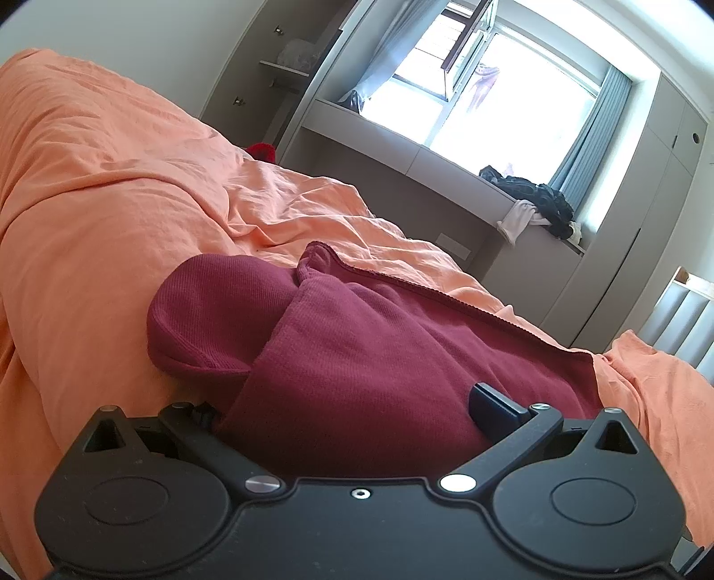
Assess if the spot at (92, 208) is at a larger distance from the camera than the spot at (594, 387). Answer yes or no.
No.
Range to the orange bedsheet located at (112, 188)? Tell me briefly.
Maybe 180 mm.
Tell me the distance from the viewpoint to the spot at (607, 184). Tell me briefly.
I'd estimate 1637 mm.
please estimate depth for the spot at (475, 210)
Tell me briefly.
The depth is 1726 mm.
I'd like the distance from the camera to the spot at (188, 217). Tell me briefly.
Roughly 211 mm.
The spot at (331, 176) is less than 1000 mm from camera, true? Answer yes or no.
No.
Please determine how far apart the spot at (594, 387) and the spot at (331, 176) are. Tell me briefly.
Around 2233 mm, point to point.
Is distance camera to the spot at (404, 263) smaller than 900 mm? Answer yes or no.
Yes.
